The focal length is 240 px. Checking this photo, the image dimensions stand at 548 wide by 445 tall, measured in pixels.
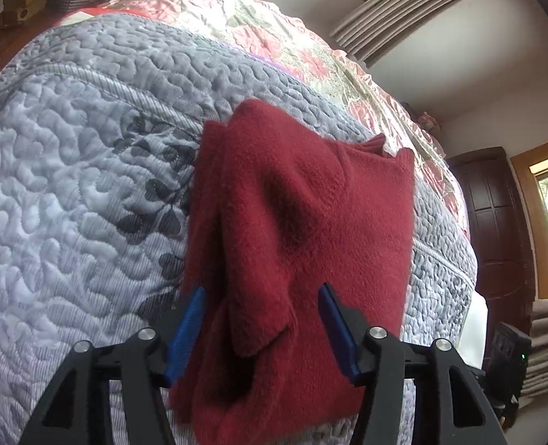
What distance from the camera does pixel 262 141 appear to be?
15.5 cm

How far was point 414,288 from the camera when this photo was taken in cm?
31.9

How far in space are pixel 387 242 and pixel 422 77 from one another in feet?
5.940

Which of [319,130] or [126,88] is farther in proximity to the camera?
[319,130]

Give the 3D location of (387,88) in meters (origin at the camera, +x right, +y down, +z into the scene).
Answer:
(0.885, -1.032, 1.457)

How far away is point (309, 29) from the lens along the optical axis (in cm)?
113.2

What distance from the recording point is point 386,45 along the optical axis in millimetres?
1076

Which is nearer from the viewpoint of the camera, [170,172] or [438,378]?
[438,378]

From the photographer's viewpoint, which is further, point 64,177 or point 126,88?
point 126,88

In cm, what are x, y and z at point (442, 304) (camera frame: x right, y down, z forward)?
(33.7, 16.0, 36.1)

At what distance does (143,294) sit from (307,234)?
0.406ft

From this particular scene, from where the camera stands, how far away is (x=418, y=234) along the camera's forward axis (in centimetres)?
32.9

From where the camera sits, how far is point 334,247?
0.558ft

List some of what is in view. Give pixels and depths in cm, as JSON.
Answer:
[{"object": "red sweater", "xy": [301, 233], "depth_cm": 15.8}]

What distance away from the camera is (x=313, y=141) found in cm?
19.8

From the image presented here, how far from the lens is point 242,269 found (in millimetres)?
124

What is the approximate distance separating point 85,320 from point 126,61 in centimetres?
22.7

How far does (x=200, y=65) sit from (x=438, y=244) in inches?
18.05
